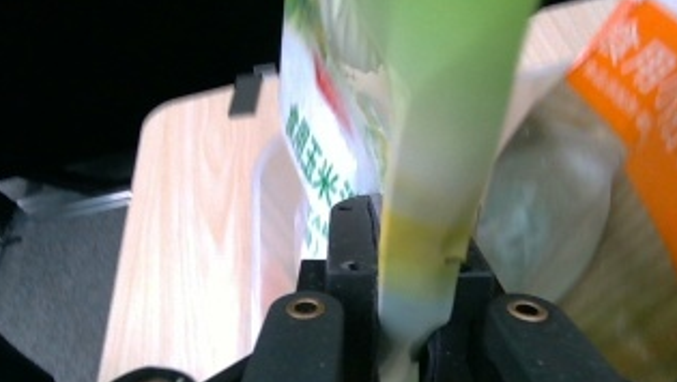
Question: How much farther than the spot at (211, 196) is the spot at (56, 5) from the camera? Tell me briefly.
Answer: 49.0 centimeters more distance.

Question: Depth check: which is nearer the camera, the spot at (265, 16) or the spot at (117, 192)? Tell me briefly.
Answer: The spot at (265, 16).

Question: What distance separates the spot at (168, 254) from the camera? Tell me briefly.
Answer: 29.6 centimeters, roughly.

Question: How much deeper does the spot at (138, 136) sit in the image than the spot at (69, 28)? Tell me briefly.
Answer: I'd say 22.4 centimeters.

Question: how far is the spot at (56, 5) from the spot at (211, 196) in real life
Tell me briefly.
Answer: Looks like 71.1 centimeters.

